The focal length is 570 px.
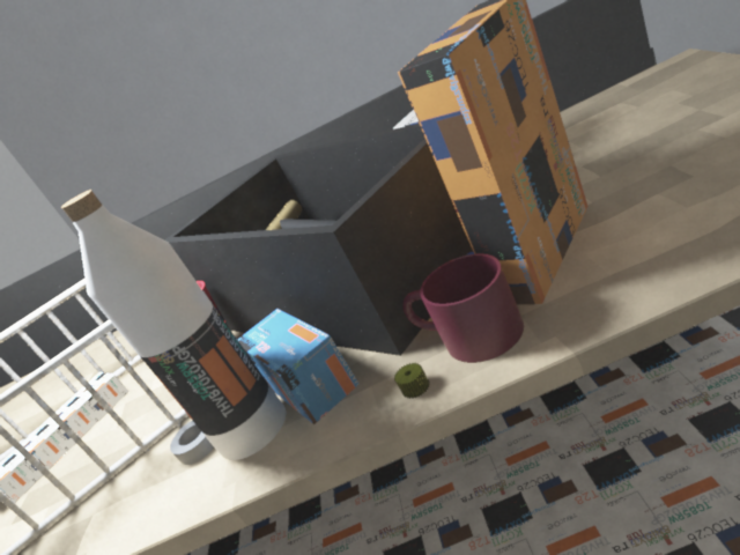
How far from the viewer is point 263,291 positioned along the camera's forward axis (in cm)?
74.6

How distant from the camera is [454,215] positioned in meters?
0.715

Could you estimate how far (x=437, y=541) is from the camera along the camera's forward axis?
4.286 ft

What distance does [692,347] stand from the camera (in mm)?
1442

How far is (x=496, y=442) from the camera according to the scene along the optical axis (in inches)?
57.75

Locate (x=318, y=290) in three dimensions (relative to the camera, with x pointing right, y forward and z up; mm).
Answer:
(-60, 661, -15)

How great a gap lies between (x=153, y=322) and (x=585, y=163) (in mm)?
634

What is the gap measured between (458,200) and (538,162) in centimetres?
11.2

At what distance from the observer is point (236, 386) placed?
0.591 m

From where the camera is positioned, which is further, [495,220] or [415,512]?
[415,512]

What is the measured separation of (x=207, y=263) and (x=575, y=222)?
1.595 ft

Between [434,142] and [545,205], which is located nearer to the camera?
[434,142]

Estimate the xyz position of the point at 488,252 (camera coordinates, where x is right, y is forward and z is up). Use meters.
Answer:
(0.125, 0.603, 0.026)

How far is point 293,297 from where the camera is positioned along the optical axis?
708 mm

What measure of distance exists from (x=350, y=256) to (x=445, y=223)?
0.544 ft

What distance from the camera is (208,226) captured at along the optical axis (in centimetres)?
87.8

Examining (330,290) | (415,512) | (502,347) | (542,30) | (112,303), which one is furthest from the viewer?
(415,512)
